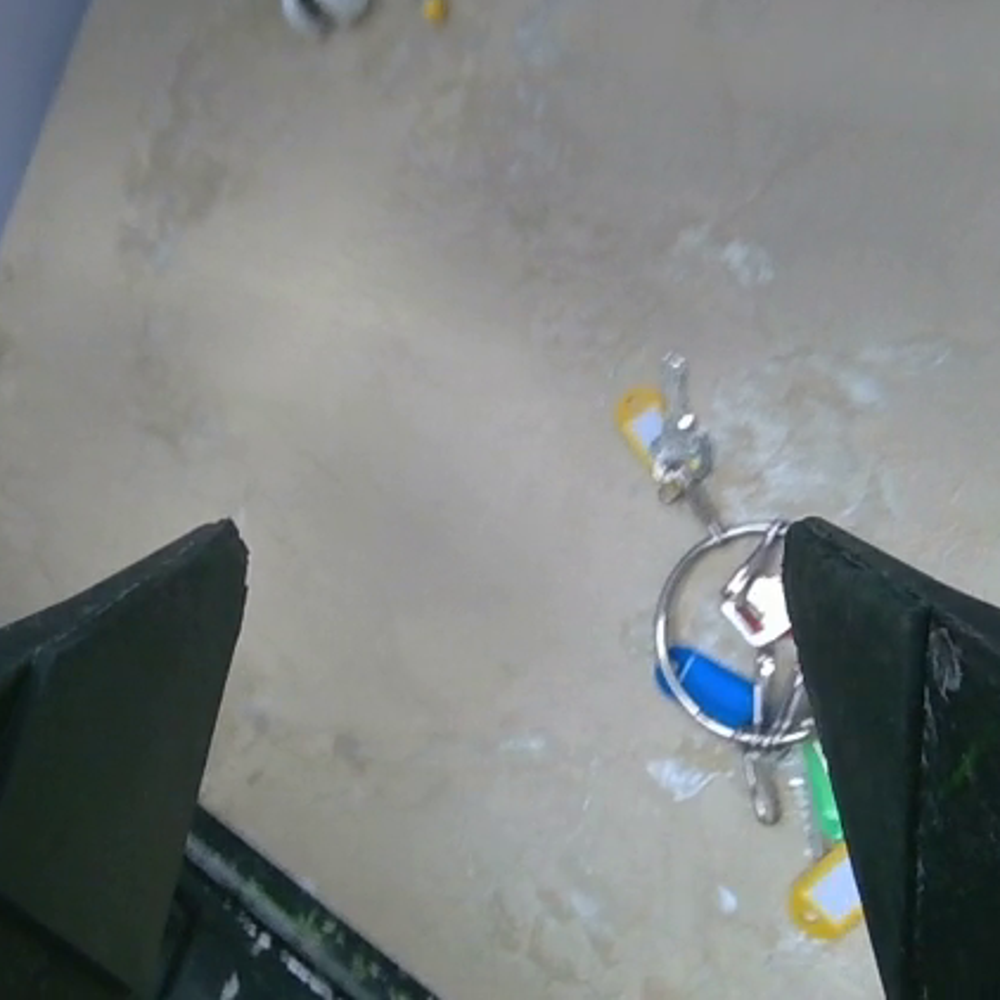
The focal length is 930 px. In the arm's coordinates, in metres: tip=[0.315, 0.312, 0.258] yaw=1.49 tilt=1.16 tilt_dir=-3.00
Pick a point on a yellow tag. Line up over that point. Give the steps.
Yellow tag: pixel (825, 894)
Spot straight below the gripper: (791, 597)
Offset right in the picture ≈ 0.005 m
Offset up in the picture ≈ -0.108 m
Picture right, in the arm's axes = (cos(yaw), sin(yaw)) = (cos(1.49), sin(1.49)) = (0.081, 0.997)
Picture up, in the arm's axes = (-sin(yaw), cos(yaw)) = (-0.997, 0.081)
Move = offset right × picture right + offset up × picture up = 0.005 × (0.081, 0.997) + (-0.108) × (-0.997, 0.081) = (0.108, -0.004) m
Goal = tip + move = (0.315, 0.312) + (0.108, -0.004) = (0.423, 0.308) m
Distance to move = √(0.108² + (-0.004)²) = 0.108 m
Already lined up (within 0.02 m)? 0.108 ≥ 0.02, so no
